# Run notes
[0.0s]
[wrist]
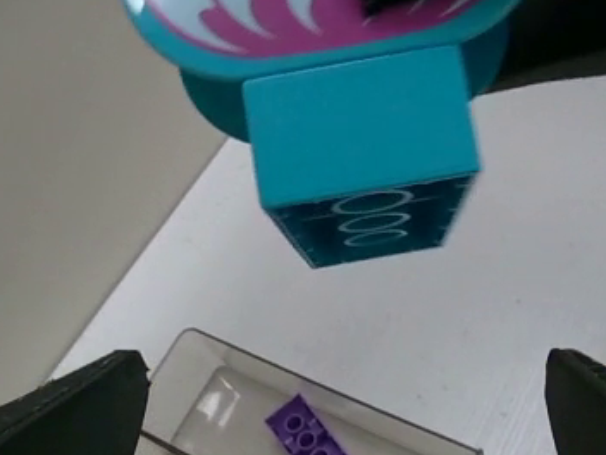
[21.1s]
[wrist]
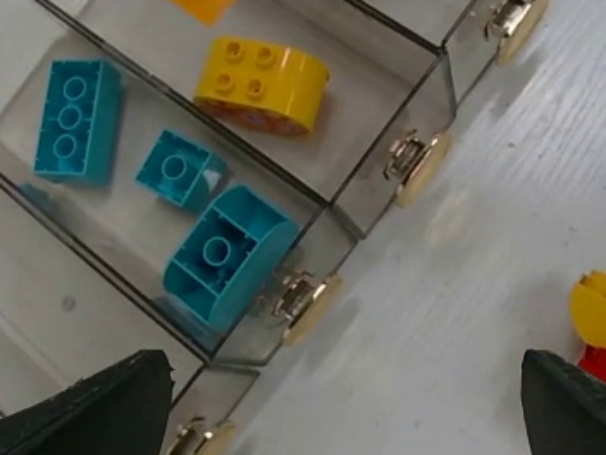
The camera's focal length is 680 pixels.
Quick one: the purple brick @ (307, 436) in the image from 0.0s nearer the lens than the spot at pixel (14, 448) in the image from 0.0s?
nope
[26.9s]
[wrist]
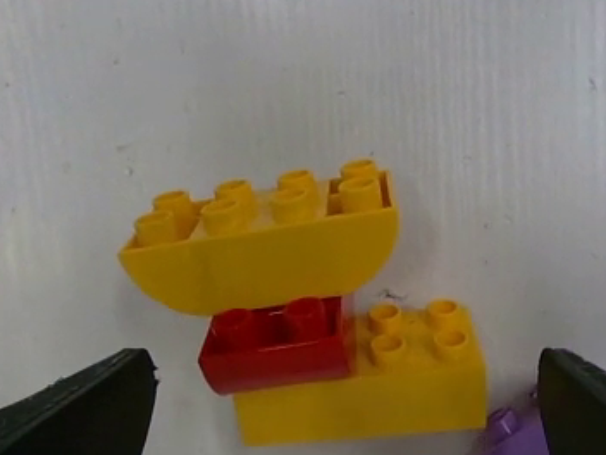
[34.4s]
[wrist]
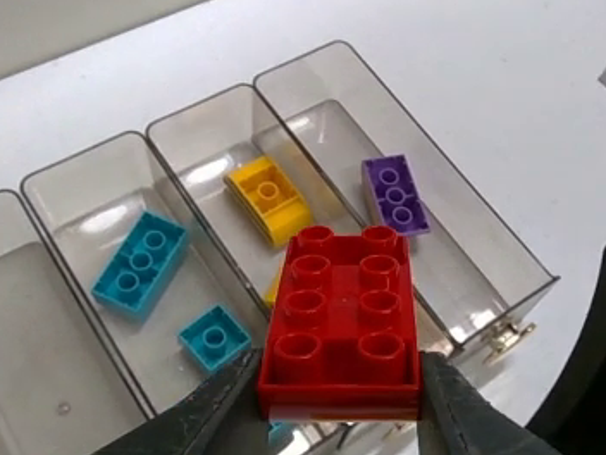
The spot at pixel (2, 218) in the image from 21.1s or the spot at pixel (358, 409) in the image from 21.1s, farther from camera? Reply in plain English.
the spot at pixel (2, 218) in the image from 21.1s
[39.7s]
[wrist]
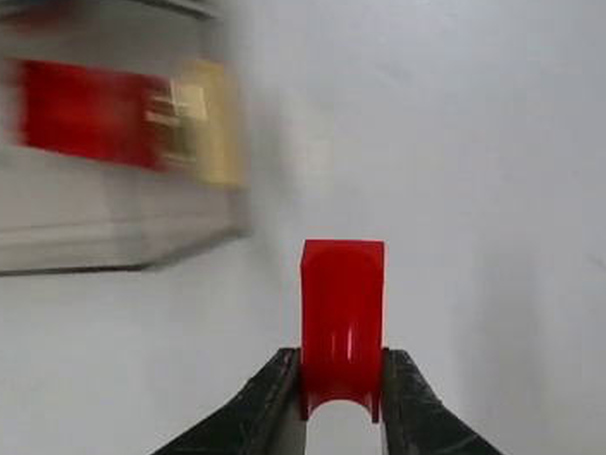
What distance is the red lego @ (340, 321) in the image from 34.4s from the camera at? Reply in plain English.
About 142 millimeters.
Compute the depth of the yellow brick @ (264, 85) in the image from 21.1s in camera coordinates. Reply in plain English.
Its depth is about 320 millimeters.
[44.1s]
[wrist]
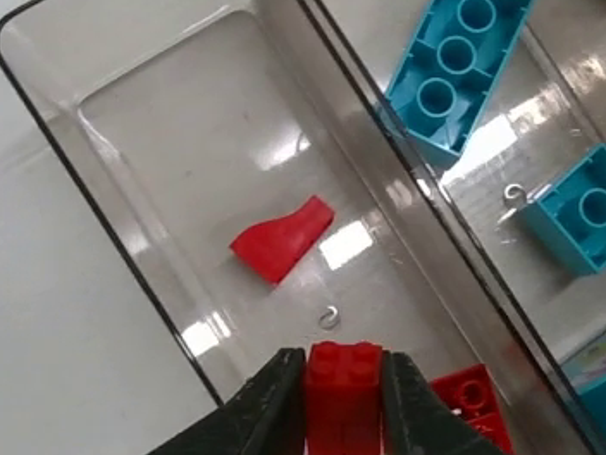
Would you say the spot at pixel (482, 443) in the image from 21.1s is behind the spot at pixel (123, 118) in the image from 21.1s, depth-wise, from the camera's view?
nope
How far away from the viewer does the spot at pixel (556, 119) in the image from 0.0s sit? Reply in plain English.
I'd say 570 millimeters.
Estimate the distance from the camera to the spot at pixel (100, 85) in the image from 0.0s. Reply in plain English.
Maybe 536 millimeters.
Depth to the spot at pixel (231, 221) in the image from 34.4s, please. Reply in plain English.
Roughly 469 millimeters from the viewpoint.
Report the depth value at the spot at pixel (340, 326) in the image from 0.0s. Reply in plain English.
510 millimeters from the camera.
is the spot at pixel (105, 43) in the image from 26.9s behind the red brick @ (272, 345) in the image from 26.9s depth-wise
yep
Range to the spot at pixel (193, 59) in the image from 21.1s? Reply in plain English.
386 millimeters or so.
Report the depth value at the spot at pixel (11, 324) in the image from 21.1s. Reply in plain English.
Close to 380 millimeters.
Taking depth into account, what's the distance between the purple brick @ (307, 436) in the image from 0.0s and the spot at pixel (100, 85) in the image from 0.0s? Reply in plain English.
Close to 305 millimeters.
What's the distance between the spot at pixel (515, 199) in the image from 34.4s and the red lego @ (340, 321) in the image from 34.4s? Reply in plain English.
386 millimeters
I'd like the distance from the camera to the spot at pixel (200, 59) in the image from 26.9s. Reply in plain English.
204 millimeters.
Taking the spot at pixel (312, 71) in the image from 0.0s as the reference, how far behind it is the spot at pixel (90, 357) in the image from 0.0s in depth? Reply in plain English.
Close to 464 millimeters.
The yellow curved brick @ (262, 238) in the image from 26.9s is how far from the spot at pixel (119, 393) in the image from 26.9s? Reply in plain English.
Just about 43 millimeters.
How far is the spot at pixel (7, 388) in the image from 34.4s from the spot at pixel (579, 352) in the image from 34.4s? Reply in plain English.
About 347 millimeters, straight-line.
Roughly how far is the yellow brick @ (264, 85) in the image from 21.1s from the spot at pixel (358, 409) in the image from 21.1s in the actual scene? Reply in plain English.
About 157 millimeters.
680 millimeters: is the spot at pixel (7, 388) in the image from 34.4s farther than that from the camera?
nope
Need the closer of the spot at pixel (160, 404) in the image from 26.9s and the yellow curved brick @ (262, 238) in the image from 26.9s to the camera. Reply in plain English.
Should be the yellow curved brick @ (262, 238) in the image from 26.9s.
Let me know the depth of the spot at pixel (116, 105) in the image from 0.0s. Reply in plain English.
I'd estimate 553 millimeters.
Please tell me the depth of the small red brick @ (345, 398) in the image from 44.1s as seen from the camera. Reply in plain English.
It's roughly 132 millimeters from the lens.
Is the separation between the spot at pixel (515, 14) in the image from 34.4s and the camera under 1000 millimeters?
yep
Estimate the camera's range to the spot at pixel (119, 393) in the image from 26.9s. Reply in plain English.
136 millimeters from the camera.
